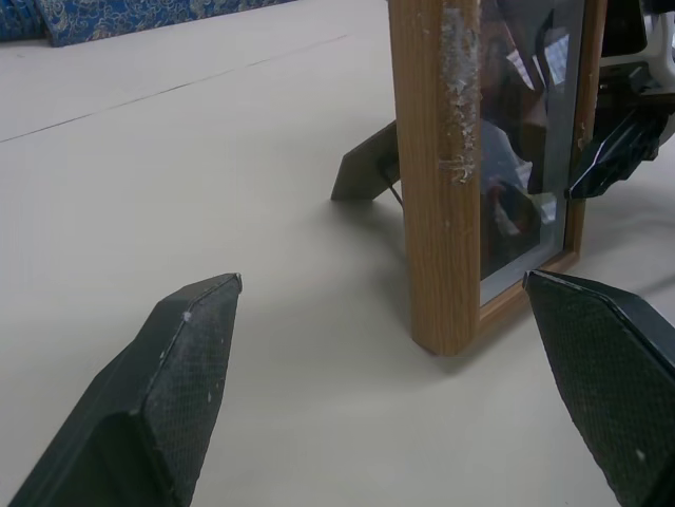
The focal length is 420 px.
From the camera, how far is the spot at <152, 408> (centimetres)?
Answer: about 5.8 centimetres
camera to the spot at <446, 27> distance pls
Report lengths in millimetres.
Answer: about 116 millimetres
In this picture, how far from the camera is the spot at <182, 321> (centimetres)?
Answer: about 6.9 centimetres
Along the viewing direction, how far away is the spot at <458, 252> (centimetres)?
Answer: about 14.3 centimetres
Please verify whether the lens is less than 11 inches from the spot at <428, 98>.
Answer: yes
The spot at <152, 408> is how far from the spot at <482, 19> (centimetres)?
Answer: about 14.6 centimetres
